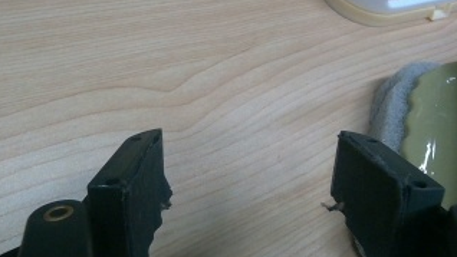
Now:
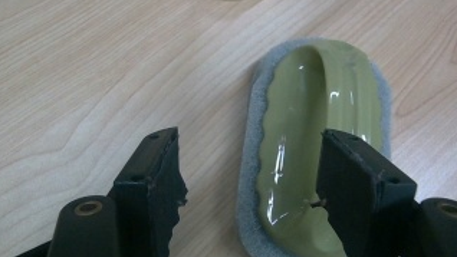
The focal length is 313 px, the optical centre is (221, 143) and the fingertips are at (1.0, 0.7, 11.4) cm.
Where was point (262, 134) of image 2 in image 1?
[405, 131]
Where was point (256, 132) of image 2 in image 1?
[397, 129]
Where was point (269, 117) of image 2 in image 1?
[414, 117]
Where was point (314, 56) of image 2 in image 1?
out of view
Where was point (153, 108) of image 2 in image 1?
[274, 85]
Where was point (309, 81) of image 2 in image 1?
out of view
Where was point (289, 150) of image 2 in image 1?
[441, 151]
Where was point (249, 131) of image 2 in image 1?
[388, 127]
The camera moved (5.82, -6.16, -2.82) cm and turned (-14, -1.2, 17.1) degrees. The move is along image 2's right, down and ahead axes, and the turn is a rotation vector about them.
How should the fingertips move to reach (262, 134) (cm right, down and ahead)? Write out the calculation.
In image 1: (405, 131)
Lens distortion: small
Without the rotation = (405, 131) rotated by (14, 1.2, -17.1) degrees = (401, -8)
Disparity in y = -8 - 134 = -142 px
Pixels from centre = -8 - 143 = -151 px
Depth = (focal length · move down - pixels from centre · move ahead) / disparity = (313 · (-6.16) - (-151) · (-2.82)) / (-142) = (-1928.08 - 425.82) / (-142) = -2353.9 / (-142) = 16.6 cm
Right of the camera = (x - centre x) · depth / focal length = (262 - 221) · 16.6 / 313 = 2.2 cm
Down from the camera = (y - centre y) · depth / focal length = (134 - 143) · 16.6 / 313 = -0.5 cm
From the fingertips = (right, down, depth) - fingertips = (2.2, -0.5, 16.6) - (1.0, 0.7, 11.4) = (1.2, -1.2, 5.2) cm
Would the fingertips close on that exact spot? no
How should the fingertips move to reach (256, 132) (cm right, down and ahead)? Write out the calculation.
In image 1: (397, 129)
Lens distortion: small
Without the rotation = (397, 129) rotated by (14, 1.2, -17.1) degrees = (393, -7)
Disparity in y = -7 - 132 = -139 px
Pixels from centre = -7 - 143 = -150 px
Depth = (focal length · move down - pixels from centre · move ahead) / disparity = (313 · (-6.16) - (-150) · (-2.82)) / (-139) = (-1928.08 - 423) / (-139) = -2351.08 / (-139) = 16.9 cm
Right of the camera = (x - centre x) · depth / focal length = (256 - 221) · 16.9 / 313 = 1.9 cm
Down from the camera = (y - centre y) · depth / focal length = (132 - 143) · 16.9 / 313 = -0.6 cm
From the fingertips = (right, down, depth) - fingertips = (1.9, -0.6, 16.9) - (1.0, 0.7, 11.4) = (0.9, -1.3, 5.5) cm
Would the fingertips close on that exact spot? no
